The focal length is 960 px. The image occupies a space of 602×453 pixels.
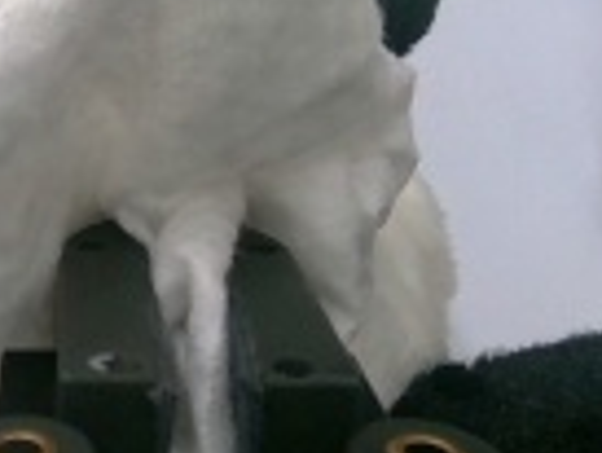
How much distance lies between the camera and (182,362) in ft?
0.299

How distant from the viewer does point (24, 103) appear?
0.086 meters

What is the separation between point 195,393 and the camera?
89mm

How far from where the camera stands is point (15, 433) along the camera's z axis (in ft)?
0.225

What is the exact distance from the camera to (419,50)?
42.1cm

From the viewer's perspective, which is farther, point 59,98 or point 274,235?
point 274,235

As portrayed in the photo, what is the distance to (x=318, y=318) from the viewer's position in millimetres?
89

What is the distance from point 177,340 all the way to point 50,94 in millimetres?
27

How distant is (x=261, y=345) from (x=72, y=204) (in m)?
0.027

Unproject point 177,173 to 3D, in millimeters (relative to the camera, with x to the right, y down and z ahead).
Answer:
(-14, -6, 104)

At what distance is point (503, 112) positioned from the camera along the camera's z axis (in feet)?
1.330

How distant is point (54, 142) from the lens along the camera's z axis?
0.298 ft

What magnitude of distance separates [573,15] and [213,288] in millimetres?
379

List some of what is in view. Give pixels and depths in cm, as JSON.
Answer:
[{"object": "white wipe", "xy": [85, 98], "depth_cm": 9.1}]

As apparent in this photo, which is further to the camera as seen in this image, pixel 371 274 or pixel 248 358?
pixel 371 274

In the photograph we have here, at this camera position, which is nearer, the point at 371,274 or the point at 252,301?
the point at 252,301

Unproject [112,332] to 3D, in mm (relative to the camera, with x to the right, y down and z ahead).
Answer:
(-16, 9, 81)

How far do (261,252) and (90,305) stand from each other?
25 mm
